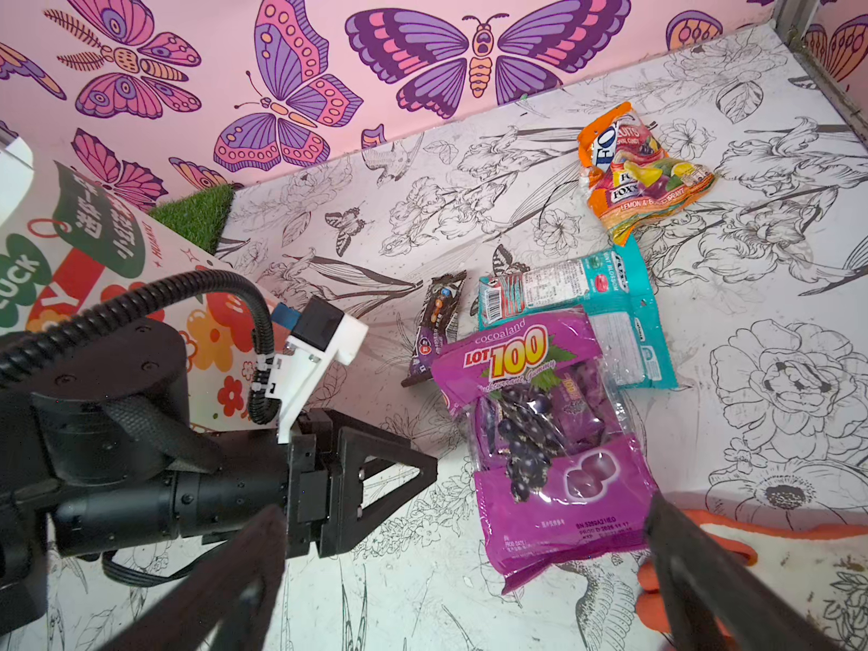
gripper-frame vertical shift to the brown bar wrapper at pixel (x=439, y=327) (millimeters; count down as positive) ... 91
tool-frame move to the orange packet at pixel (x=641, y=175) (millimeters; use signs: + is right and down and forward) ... (169, -45, 319)
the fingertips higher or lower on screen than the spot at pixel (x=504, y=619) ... higher
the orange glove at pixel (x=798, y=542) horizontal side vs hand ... right
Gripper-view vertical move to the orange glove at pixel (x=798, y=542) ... down
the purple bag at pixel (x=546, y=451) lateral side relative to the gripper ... right
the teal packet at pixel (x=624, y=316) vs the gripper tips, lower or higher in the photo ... higher
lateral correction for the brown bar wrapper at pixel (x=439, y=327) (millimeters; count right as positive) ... -31
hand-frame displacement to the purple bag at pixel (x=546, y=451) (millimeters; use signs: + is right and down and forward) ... (53, 99, 124)
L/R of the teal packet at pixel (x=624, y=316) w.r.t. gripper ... right
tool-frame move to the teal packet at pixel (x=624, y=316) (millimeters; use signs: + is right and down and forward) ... (137, 53, 226)
